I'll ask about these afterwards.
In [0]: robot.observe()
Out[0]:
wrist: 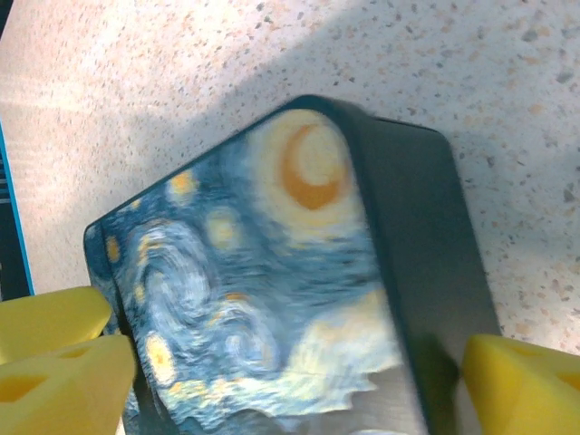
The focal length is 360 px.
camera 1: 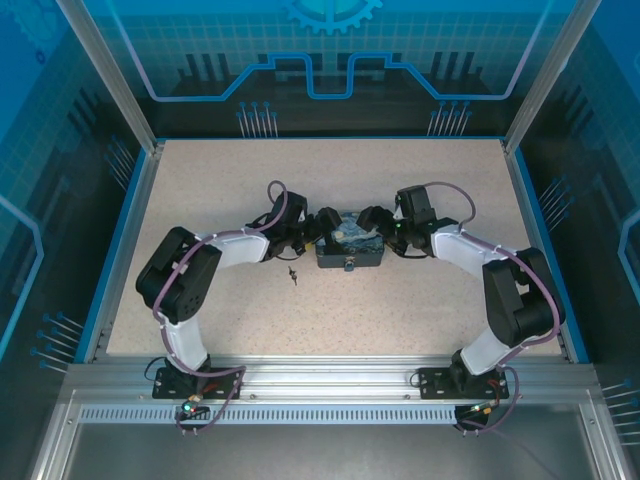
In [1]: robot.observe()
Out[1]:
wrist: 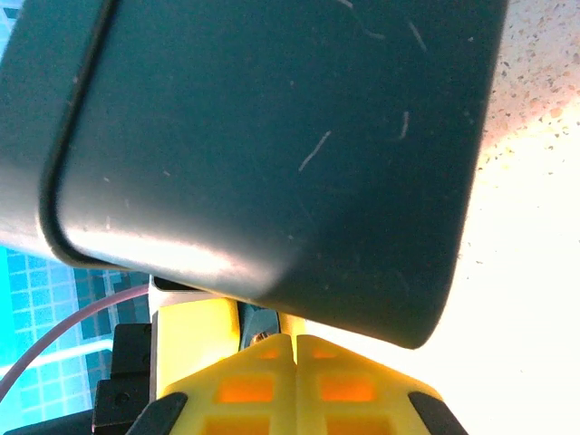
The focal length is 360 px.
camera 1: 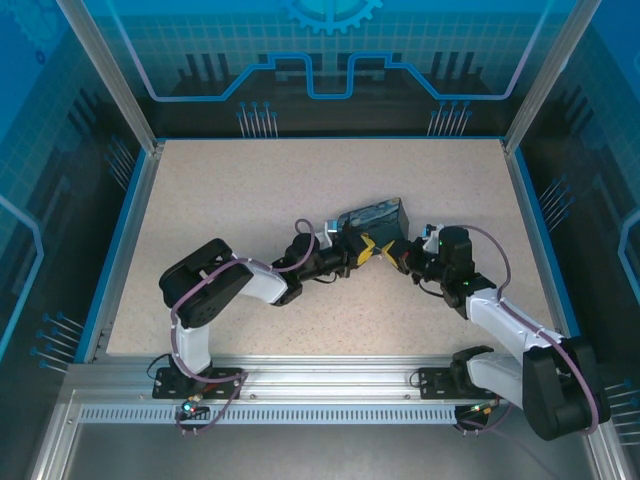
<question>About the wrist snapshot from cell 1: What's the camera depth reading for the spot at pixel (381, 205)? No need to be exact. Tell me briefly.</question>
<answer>Roughly 5 cm from the viewpoint.</answer>
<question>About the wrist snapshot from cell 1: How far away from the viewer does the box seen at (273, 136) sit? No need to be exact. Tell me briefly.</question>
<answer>Around 5 cm.</answer>
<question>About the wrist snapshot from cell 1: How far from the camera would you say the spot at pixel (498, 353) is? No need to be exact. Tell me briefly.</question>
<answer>That's 18 cm.</answer>
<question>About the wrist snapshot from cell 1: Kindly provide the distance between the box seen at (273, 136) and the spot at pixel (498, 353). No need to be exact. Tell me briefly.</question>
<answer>19 cm or so.</answer>
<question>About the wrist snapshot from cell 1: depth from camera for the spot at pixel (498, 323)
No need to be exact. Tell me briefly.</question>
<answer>18 cm.</answer>
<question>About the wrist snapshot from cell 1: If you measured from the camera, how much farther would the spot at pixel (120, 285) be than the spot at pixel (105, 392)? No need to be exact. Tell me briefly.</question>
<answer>Close to 61 cm.</answer>
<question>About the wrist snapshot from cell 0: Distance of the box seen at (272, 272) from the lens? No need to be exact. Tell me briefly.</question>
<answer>It's roughly 10 cm from the lens.</answer>
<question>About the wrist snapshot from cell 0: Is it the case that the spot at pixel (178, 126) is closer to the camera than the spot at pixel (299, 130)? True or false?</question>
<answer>false</answer>
